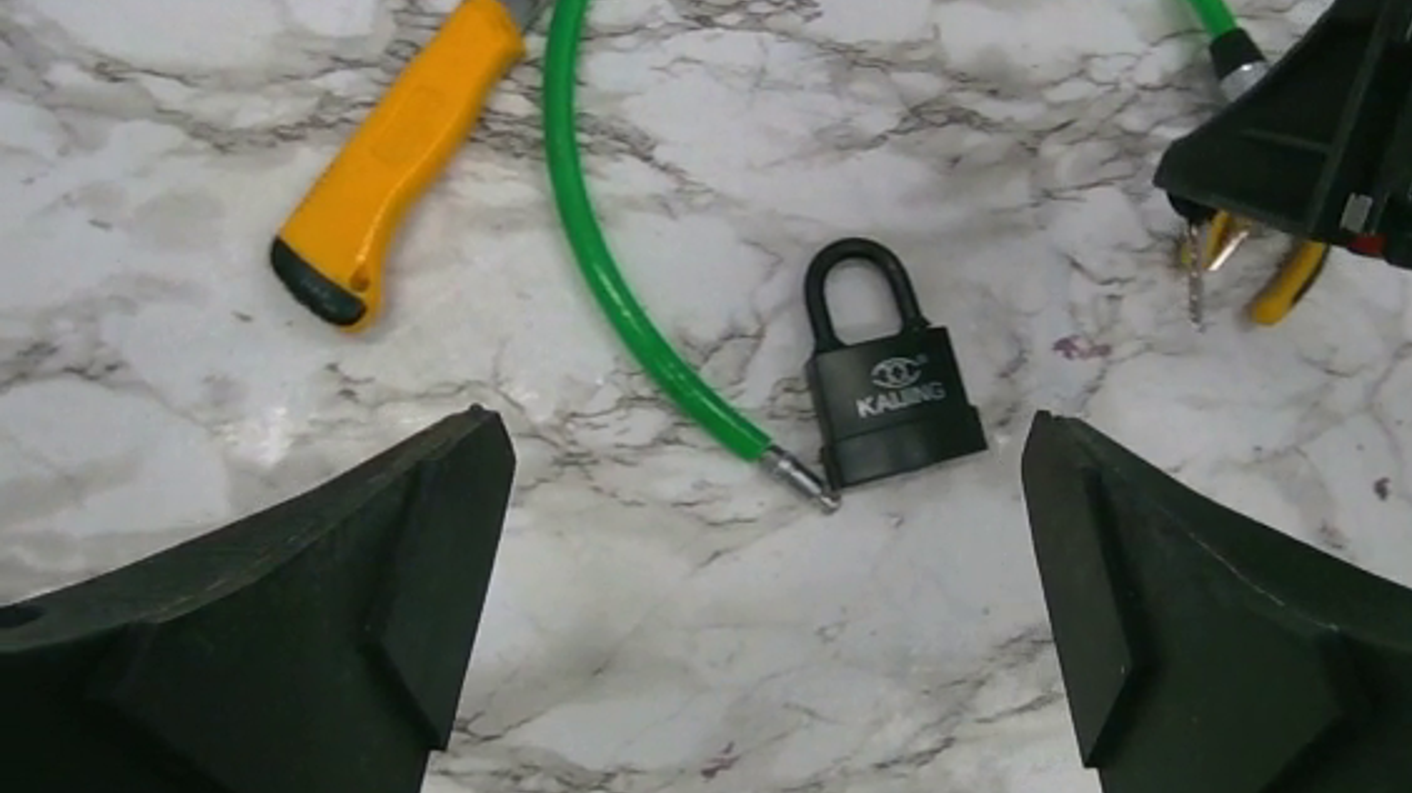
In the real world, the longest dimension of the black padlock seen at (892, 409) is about nine centimetres.
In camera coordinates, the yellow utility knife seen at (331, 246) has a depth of thirty-one centimetres.
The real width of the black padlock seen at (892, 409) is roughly five centimetres.
